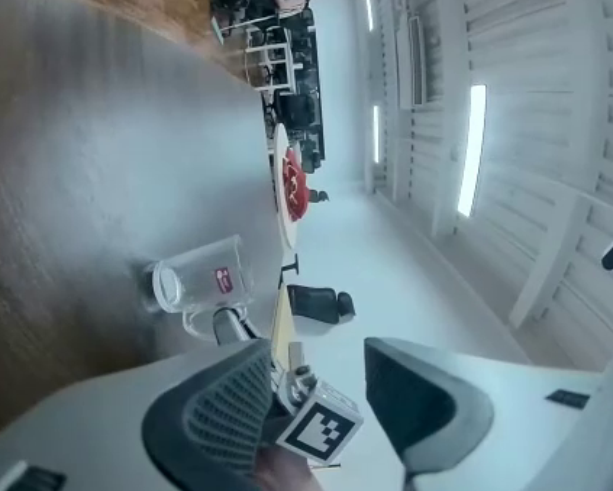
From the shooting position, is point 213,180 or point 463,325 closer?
point 213,180

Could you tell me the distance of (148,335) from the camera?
23.2cm

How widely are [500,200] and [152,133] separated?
120.59 inches

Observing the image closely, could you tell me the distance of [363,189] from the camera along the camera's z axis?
558.3cm

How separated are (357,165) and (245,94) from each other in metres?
5.386

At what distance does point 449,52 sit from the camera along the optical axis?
1.859 meters

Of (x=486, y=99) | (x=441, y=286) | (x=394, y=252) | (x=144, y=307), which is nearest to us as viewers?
(x=144, y=307)

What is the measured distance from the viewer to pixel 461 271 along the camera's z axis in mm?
2447

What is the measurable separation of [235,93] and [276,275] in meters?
0.746

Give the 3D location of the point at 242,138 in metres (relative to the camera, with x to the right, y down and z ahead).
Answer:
(-0.202, -0.333, 0.626)

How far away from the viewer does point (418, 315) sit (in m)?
2.189

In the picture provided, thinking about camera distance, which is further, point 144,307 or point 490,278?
point 490,278

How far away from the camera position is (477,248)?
255.1cm

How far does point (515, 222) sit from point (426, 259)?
134.9 centimetres

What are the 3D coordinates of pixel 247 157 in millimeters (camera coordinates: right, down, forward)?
(-197, -289, 675)

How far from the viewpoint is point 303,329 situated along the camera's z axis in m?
2.249

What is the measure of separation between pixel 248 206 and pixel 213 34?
9.361 ft

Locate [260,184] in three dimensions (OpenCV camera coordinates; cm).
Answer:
(-18.3, -23.8, 83.0)

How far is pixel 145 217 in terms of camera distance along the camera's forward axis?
244 mm

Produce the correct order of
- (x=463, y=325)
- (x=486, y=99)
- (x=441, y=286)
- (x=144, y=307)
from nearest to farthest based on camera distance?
(x=144, y=307)
(x=486, y=99)
(x=463, y=325)
(x=441, y=286)

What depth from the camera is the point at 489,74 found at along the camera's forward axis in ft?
5.344

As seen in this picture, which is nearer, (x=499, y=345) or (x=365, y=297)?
(x=499, y=345)

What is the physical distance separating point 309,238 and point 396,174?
246.8 cm
